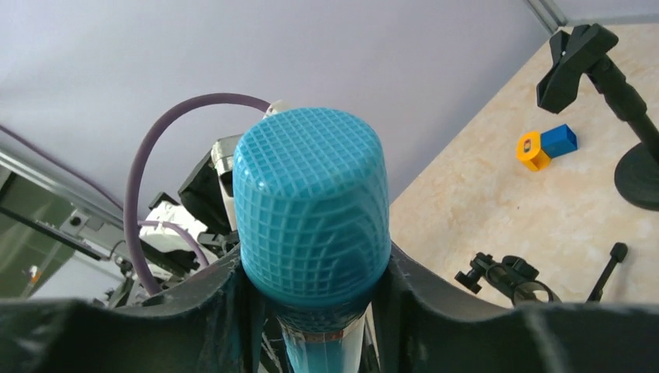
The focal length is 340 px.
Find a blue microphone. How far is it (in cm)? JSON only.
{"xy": [309, 172], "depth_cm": 7.5}
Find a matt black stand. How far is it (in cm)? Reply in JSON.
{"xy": [580, 50], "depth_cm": 30.3}
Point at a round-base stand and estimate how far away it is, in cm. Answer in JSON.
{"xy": [637, 170], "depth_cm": 40.5}
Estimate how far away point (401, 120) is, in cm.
82.1
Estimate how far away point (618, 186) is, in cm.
41.8
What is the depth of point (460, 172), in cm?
70.7
